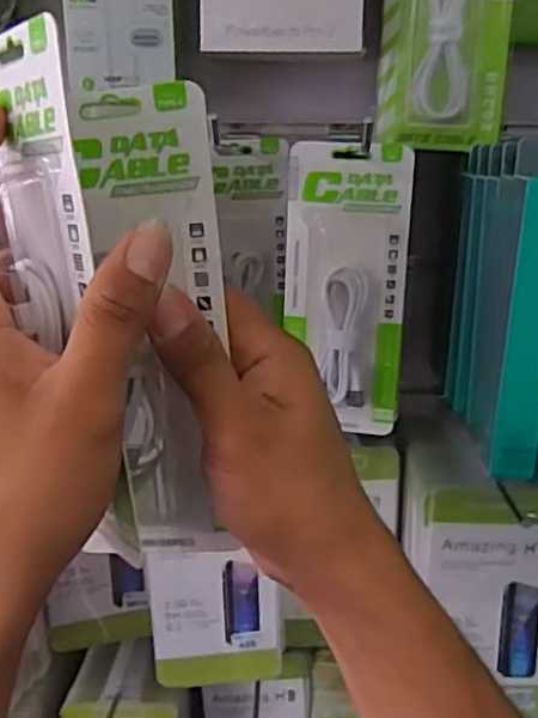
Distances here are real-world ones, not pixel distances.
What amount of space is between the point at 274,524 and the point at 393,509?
0.946ft

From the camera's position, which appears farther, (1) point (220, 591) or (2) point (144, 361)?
(1) point (220, 591)

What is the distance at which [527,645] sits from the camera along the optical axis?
19.66 inches

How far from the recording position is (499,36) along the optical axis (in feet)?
1.366

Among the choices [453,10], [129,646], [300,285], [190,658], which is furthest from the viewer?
[129,646]

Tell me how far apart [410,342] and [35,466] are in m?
0.417

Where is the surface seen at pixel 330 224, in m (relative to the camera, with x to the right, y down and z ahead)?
(0.040, -0.088, 0.463)

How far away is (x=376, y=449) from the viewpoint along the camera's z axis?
1.754 ft

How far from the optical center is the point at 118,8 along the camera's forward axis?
0.410 metres

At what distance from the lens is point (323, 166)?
17.92 inches

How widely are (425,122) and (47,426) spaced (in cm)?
32.3

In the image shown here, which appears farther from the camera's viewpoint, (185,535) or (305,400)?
(185,535)

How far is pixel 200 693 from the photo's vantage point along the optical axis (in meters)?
0.643

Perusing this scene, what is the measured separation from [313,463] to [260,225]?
0.958 ft

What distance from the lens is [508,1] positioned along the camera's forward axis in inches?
15.95

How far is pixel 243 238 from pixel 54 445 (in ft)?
1.071

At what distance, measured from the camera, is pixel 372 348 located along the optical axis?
491 millimetres

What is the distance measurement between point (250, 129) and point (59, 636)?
1.383ft

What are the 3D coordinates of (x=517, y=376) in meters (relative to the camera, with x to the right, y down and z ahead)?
(0.125, 0.008, 0.364)

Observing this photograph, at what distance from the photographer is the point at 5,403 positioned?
0.231m

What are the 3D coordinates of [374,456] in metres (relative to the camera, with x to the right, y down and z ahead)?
(0.078, 0.071, 0.535)

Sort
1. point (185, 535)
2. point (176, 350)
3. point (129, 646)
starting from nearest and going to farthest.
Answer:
point (176, 350) < point (185, 535) < point (129, 646)
